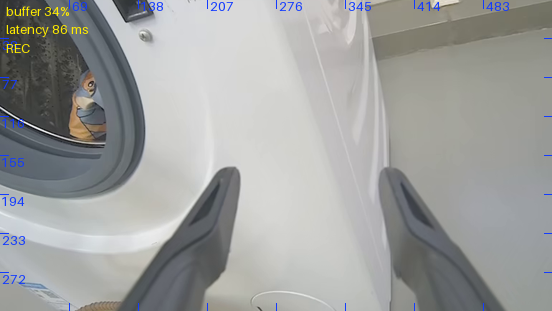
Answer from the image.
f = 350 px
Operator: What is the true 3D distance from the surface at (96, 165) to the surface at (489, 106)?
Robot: 62.1cm
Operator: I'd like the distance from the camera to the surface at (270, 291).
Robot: 38.6cm
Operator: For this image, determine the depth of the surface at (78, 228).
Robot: 42.2cm
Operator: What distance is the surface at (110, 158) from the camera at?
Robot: 30.9cm
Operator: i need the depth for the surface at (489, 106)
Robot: 60.6cm
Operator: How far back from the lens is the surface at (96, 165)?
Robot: 32.4cm
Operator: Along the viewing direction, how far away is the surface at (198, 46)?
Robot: 19.2cm
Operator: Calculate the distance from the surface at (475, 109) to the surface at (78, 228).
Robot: 64.0cm
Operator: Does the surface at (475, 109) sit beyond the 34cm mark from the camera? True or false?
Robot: true
